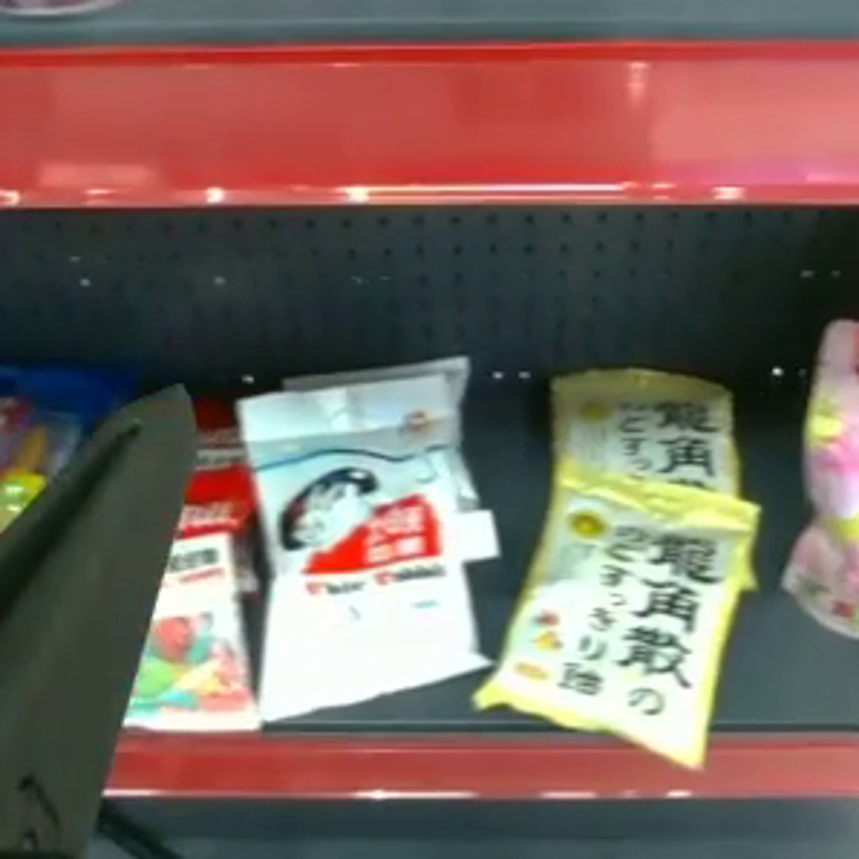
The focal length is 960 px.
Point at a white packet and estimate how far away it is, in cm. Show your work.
Pixel: (355, 523)
Edge pixels: (340, 390), (373, 694)
Size in pixels = sqrt((373 - 340)^2 + (694 - 390)^2) = 306 px
True size ≈ 20.8 cm
Depth = focal length * true size / size in pixels = 960 * 20.8 / 306 = 65.3 cm
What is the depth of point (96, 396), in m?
0.713
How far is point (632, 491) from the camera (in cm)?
65.9
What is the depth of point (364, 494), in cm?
62.4
